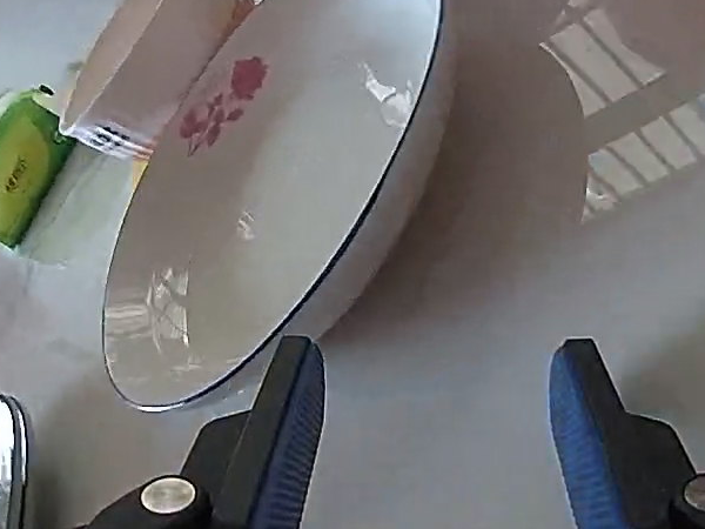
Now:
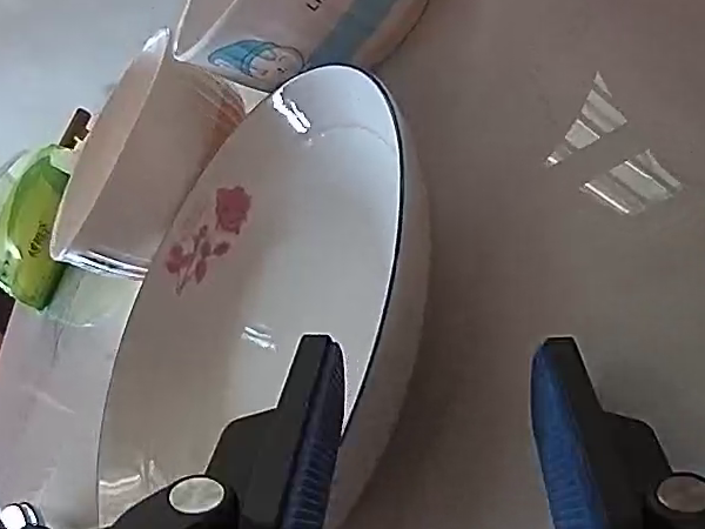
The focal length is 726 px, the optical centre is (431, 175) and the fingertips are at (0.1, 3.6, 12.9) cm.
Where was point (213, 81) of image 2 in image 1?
out of view
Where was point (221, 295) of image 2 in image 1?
[228, 168]
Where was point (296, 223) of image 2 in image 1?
[304, 102]
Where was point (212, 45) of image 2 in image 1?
out of view
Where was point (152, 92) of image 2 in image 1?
out of view
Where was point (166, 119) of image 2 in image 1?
[187, 4]
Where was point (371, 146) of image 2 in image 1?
[407, 0]
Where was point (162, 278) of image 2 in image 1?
[175, 145]
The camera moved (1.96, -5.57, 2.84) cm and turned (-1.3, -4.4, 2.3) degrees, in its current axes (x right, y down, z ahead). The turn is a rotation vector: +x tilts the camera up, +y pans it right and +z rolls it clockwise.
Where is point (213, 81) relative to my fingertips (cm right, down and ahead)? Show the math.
Match in image 1: out of view, so can't triangulate
Depth by eye ≈ 28.4 cm
Right of the camera ≈ -8.9 cm
Down from the camera ≈ -3.8 cm
Offset = (right, down, depth) − fingertips = (-8.9, -3.8, 28.4) − (0.1, 3.6, 12.9) = (-9.0, -7.4, 15.5) cm
Between the fingers? no
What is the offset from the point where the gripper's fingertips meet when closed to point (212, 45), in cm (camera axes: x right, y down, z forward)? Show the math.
Match in image 1: out of view, so can't triangulate
Depth by eye ≈ 22.6 cm
Right of the camera ≈ -7.1 cm
Down from the camera ≈ -4.2 cm
Offset = (right, down, depth) − fingertips = (-7.1, -4.2, 22.6) − (0.1, 3.6, 12.9) = (-7.2, -7.8, 9.7) cm
Between the fingers? no
